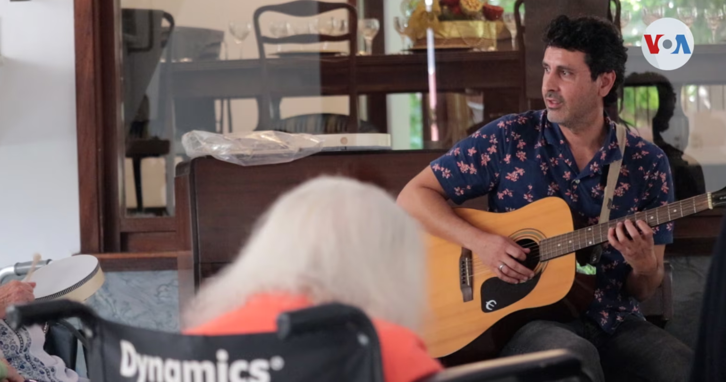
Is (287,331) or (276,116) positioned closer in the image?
(287,331)

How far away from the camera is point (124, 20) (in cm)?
670

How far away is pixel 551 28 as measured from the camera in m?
4.91

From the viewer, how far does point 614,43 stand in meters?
4.87

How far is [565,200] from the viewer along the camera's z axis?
475 cm

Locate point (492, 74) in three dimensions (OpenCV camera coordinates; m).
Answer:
(0.48, -0.43, 6.47)

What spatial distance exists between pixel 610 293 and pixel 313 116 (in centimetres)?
221

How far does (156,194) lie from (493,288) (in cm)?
235

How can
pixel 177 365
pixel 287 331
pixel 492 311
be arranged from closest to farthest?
pixel 287 331
pixel 177 365
pixel 492 311

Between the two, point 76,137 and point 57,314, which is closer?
point 57,314

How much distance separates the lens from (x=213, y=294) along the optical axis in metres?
2.40

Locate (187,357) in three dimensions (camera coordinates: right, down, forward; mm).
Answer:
(-219, 207, 2172)

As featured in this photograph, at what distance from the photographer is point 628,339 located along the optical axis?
447cm

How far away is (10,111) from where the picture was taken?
21.6 ft

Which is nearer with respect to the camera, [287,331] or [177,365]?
[287,331]

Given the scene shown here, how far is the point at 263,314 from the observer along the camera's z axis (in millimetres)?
2160

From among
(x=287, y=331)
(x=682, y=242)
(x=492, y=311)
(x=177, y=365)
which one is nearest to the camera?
(x=287, y=331)

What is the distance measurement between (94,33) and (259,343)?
4598mm

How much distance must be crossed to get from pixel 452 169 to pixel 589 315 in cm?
64

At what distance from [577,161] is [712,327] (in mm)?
2067

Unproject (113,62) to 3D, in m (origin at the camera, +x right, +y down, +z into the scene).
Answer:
(-0.95, -0.49, 6.66)

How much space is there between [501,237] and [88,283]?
1.17 metres

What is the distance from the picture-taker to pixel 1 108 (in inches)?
260
